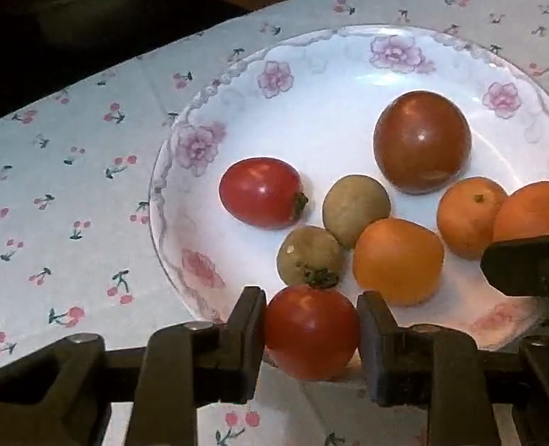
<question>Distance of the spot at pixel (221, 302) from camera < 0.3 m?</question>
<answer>Yes.</answer>
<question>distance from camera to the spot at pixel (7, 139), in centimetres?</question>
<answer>Estimated at 30.0 cm.</answer>
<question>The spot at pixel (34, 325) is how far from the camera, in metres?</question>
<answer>0.225 m or so.</answer>
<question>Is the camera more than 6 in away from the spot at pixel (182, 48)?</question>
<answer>Yes.</answer>
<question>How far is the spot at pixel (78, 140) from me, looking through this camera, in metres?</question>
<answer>About 0.290 m from the camera.</answer>
